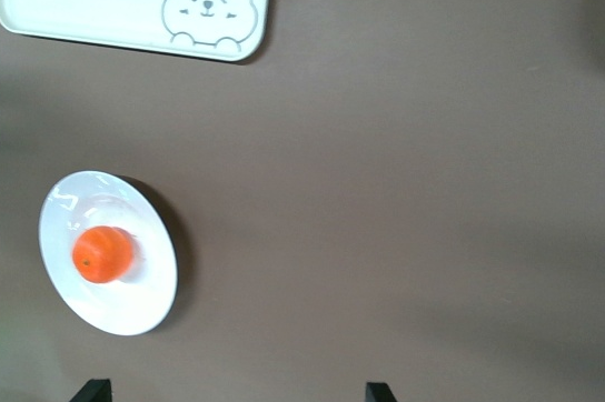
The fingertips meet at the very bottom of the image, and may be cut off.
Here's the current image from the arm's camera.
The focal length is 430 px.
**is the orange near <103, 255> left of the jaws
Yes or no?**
Yes

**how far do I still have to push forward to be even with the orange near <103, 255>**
37cm

